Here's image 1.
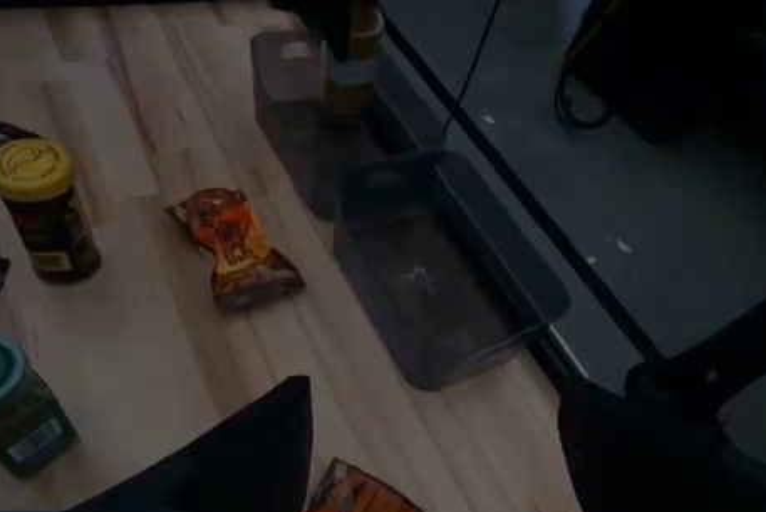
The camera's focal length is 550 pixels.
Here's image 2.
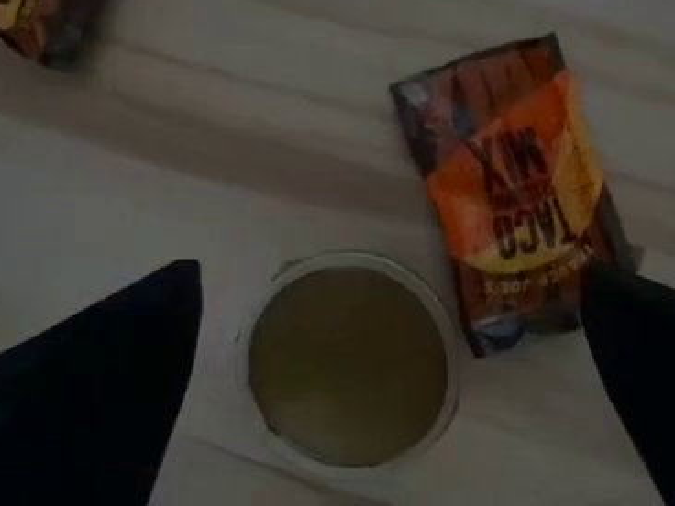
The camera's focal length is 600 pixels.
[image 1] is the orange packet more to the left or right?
left
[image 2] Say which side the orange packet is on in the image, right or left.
right
